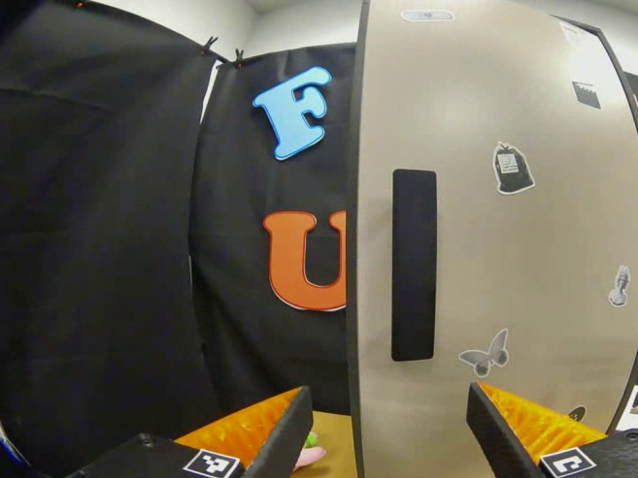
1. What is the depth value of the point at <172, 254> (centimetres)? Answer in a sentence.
The point at <172, 254> lies at roughly 82.1 cm from the camera.
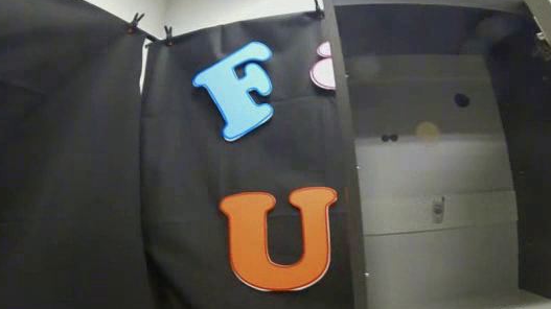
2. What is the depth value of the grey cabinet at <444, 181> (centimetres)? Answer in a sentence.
The grey cabinet at <444, 181> lies at roughly 61.1 cm from the camera.
